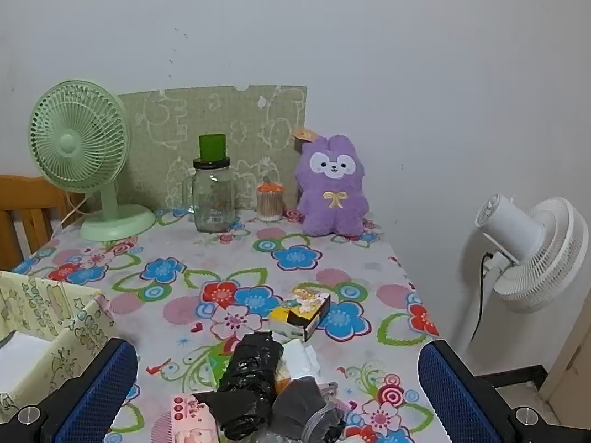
How much is the width of the purple plush? I need it in cm. Just the number.
Answer: 12.9
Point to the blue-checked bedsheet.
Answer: not in view
What distance is the black bag roll from the camera at? I need it in cm. Just the number.
Answer: 26.0
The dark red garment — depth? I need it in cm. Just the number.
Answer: no dark red garment visible
